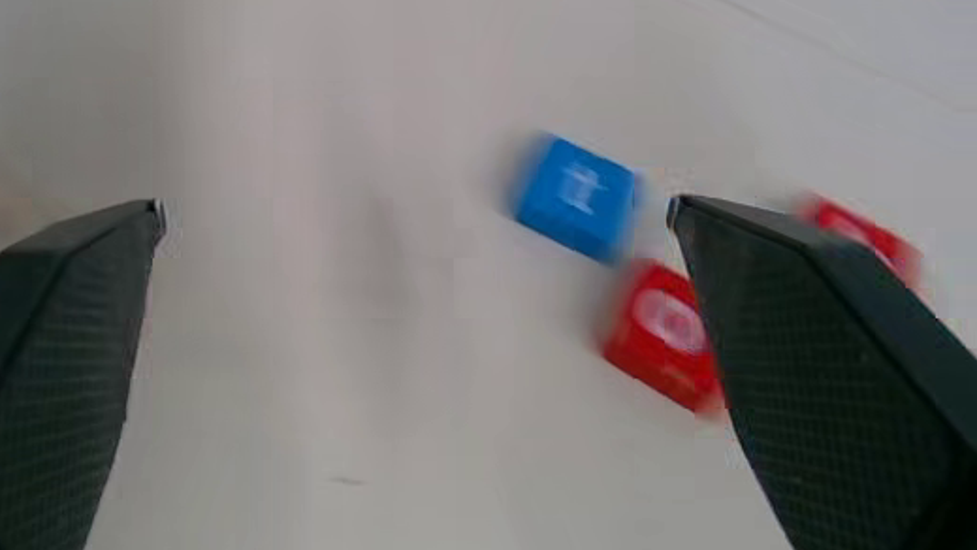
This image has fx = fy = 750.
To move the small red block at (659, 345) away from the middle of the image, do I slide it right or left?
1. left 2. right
2. right
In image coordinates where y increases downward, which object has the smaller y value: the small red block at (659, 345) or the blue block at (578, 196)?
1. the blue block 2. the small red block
1. the blue block
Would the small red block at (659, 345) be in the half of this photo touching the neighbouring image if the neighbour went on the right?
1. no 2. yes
2. yes
